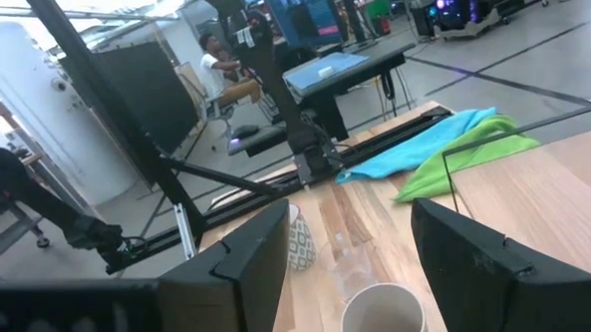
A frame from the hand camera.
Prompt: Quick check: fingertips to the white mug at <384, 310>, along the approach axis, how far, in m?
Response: The fingertips would draw even with the white mug at <384, 310> after a forward move of 0.179 meters.

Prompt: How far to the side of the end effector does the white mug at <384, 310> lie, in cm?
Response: The lateral move that lines the hand up with the white mug at <384, 310> is 6.0 centimeters to the right.

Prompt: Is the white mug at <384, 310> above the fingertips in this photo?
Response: No.

